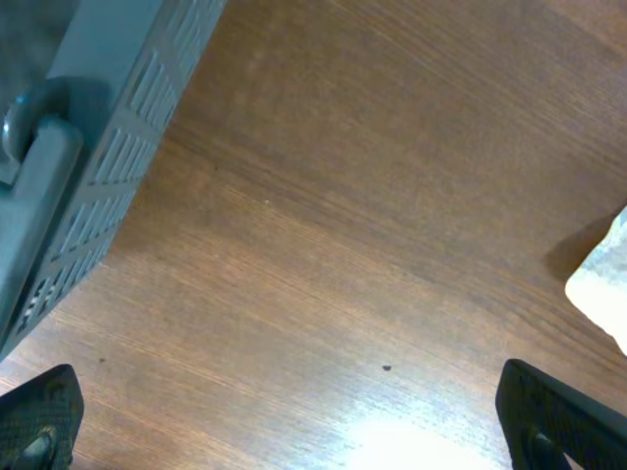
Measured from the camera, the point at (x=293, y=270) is 38.5 centimetres away.
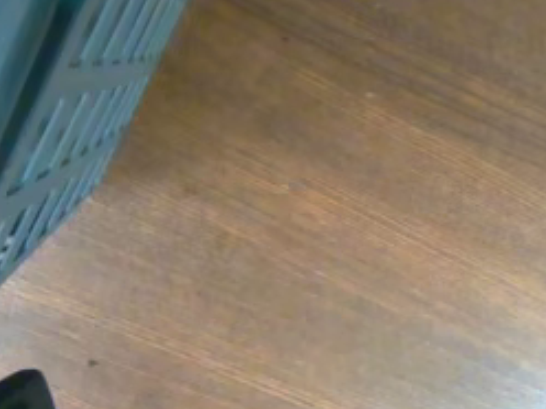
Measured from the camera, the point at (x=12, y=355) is 41.1 centimetres away.
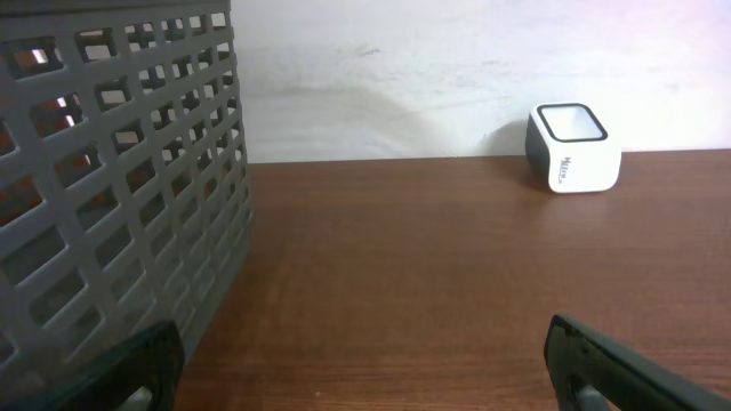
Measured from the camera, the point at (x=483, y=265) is 37.6 centimetres away.
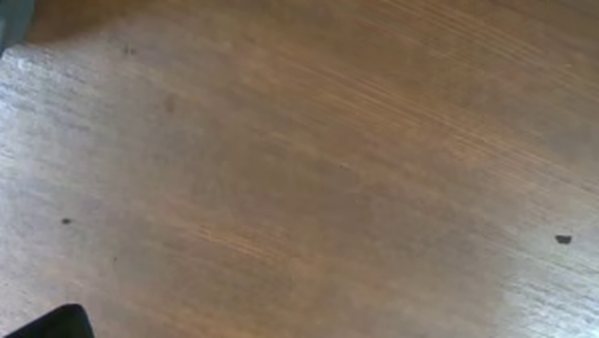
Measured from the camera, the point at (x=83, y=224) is 37.8 centimetres away.
